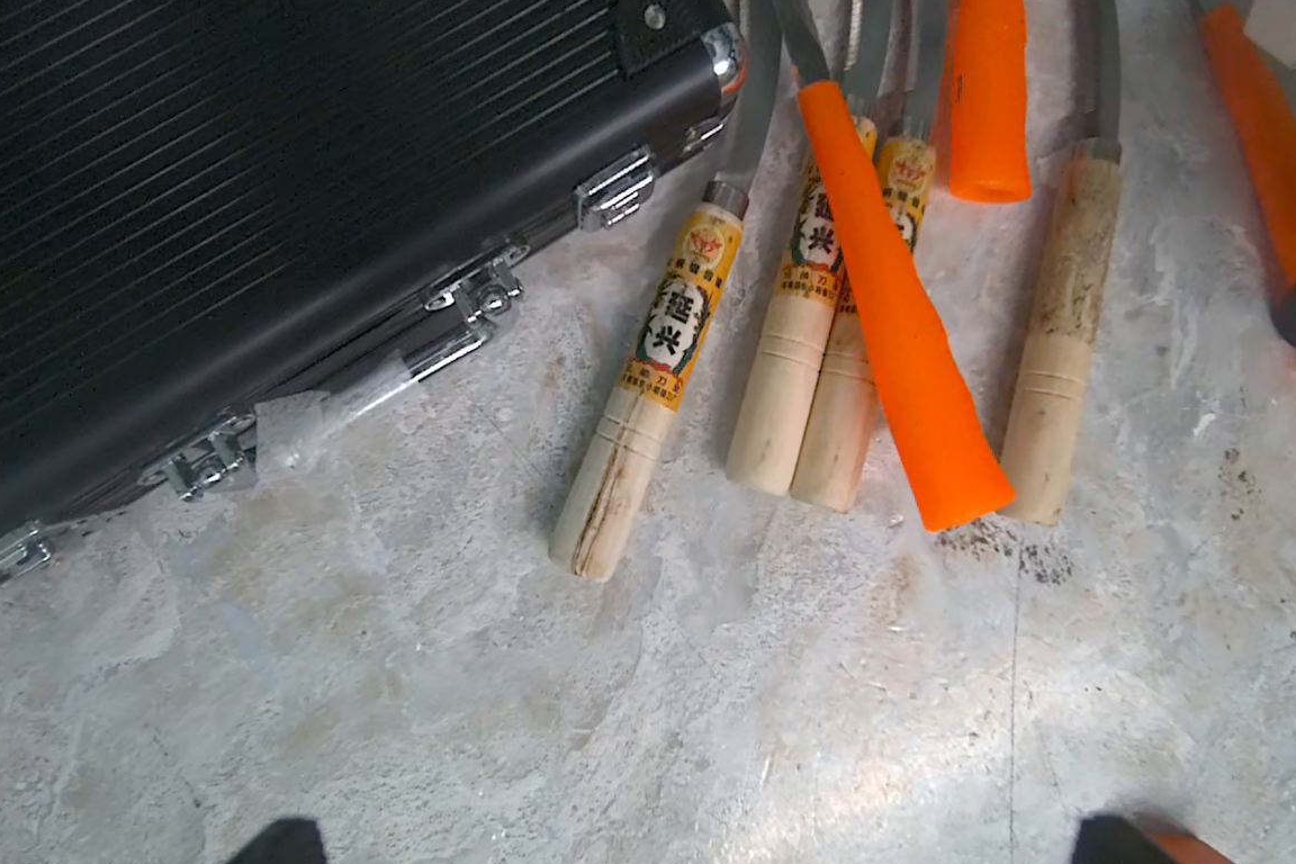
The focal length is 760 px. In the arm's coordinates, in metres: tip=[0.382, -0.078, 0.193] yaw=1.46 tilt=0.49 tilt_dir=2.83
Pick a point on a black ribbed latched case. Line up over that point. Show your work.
Black ribbed latched case: pixel (135, 43)
Spot straight below the gripper: (644, 565)
Gap right in the picture: about -0.135 m
Gap up in the picture: about 0.144 m
Picture right, in the arm's axes = (cos(yaw), sin(yaw)) = (cos(1.46), sin(1.46)) = (0.111, 0.994)
Picture up, in the arm's axes = (-sin(yaw), cos(yaw)) = (-0.994, 0.111)
Move = gap right * picture right + gap up * picture up = -0.135 * (0.111, 0.994) + 0.144 * (-0.994, 0.111) = (-0.158, -0.118) m
Target = tip + move = (0.382, -0.078) + (-0.158, -0.118) = (0.224, -0.196) m
Length of the move = sqrt((-0.158)^2 + (-0.118)^2) = 0.197 m
Already lined up (within 0.02 m)? 0.197 >= 0.02, so no
